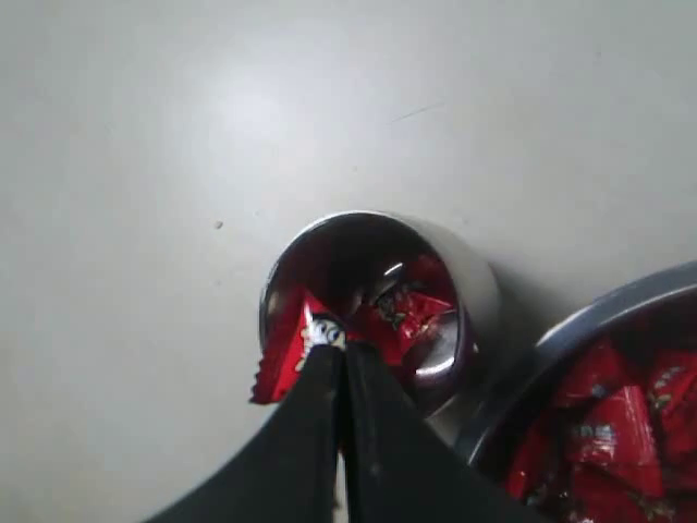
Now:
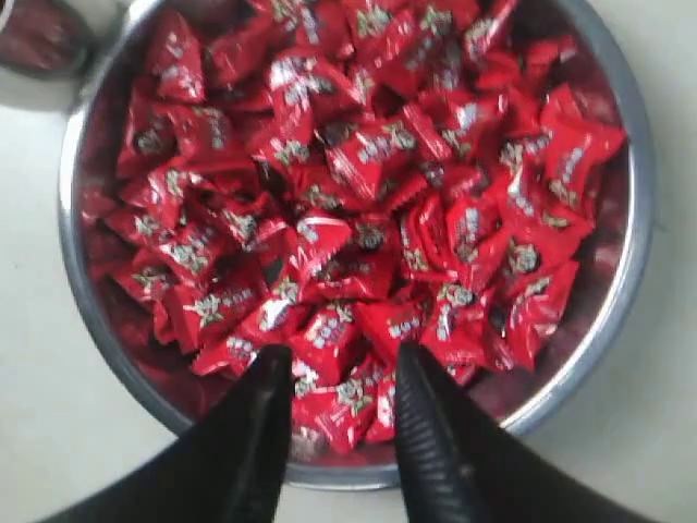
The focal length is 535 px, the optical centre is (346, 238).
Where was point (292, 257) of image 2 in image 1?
out of view
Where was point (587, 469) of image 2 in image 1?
out of view
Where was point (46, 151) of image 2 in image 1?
hidden
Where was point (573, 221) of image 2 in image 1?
out of view
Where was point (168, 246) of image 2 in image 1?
out of view
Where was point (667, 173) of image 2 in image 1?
out of view
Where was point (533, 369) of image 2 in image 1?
out of view
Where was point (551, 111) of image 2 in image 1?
out of view
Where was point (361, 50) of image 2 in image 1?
out of view
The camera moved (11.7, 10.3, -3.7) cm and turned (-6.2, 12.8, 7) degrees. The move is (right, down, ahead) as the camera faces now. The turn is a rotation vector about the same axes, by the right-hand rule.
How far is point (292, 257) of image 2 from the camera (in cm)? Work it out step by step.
Same point in image 1: out of view, so can't triangulate
Depth: about 22.9 cm
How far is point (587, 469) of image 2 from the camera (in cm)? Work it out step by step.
Same point in image 1: out of view, so can't triangulate
Depth: about 22.4 cm
